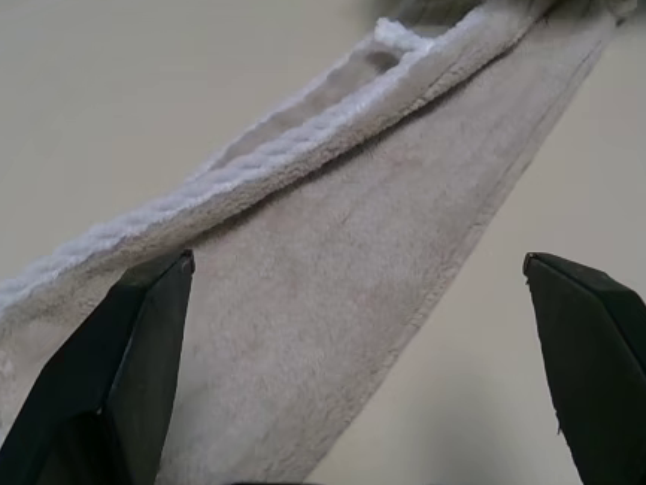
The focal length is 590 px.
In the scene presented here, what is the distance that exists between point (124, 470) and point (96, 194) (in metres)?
0.20

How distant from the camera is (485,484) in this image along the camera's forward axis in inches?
6.34

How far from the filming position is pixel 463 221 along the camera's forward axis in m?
0.22

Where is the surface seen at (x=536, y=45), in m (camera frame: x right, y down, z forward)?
(0.108, -0.100, 0.299)

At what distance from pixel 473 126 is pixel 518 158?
2.5 centimetres

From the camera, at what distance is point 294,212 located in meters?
0.23

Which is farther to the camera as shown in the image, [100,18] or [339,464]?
[100,18]

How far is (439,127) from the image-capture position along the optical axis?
257mm

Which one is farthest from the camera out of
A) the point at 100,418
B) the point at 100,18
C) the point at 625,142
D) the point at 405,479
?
the point at 100,18

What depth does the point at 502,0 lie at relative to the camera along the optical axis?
0.30m

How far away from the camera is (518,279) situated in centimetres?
20.6

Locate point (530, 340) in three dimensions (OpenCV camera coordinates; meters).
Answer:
(0.065, 0.031, 0.189)

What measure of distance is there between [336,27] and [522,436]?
25.4 cm

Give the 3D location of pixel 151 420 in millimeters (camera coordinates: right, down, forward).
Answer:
(-27, 28, 93)

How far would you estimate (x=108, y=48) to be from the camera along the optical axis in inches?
13.81

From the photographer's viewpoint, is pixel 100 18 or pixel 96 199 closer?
pixel 96 199

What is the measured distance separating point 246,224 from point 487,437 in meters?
0.11

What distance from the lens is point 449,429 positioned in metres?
0.17

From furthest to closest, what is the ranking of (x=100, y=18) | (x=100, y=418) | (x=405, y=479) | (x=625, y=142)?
(x=100, y=18)
(x=625, y=142)
(x=405, y=479)
(x=100, y=418)

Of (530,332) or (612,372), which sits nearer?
(612,372)

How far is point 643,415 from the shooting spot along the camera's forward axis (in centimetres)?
7.9

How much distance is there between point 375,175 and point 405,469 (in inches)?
4.59

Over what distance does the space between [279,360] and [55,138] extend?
181 millimetres
